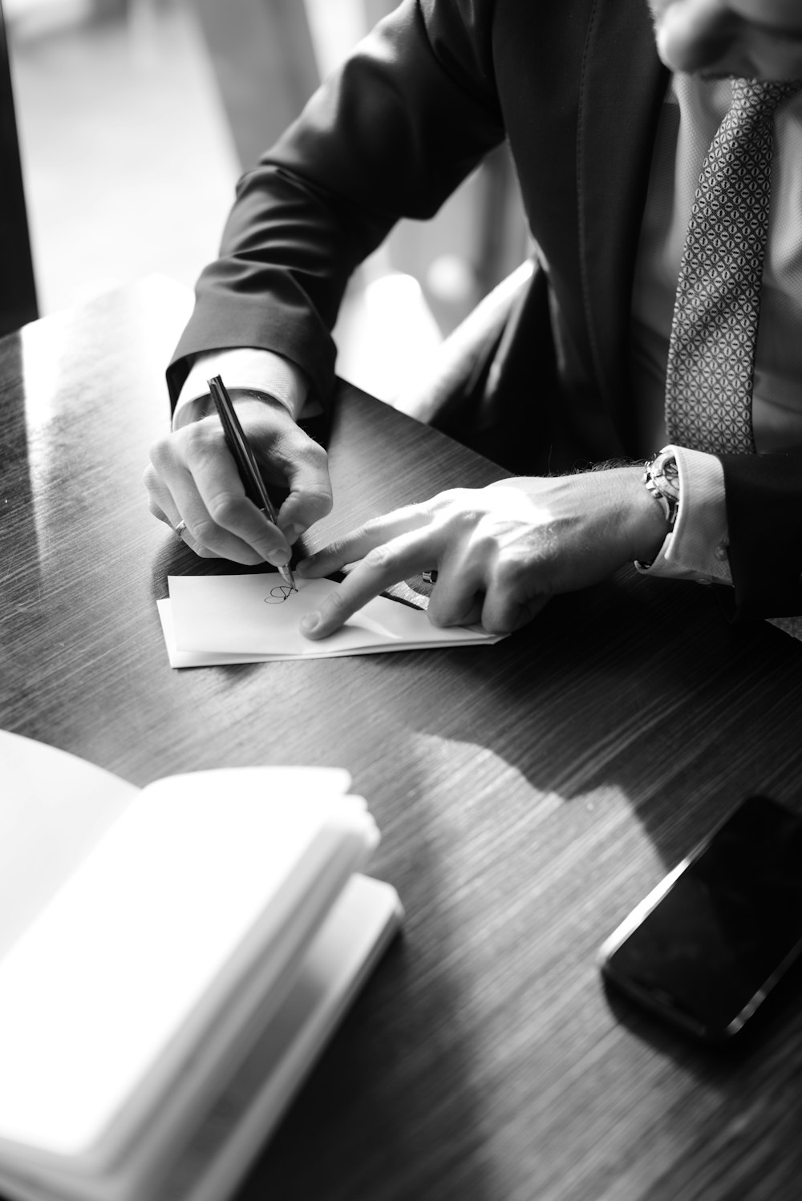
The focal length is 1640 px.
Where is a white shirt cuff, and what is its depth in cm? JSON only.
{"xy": [697, 523], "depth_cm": 83.7}
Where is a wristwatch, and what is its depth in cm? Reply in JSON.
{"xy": [663, 487], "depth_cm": 86.9}
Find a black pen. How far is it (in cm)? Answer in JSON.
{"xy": [245, 460], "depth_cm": 86.2}
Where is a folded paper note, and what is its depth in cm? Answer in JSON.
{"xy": [277, 617], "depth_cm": 82.7}
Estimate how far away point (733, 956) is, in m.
0.673
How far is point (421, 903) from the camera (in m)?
0.704
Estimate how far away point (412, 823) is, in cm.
73.1
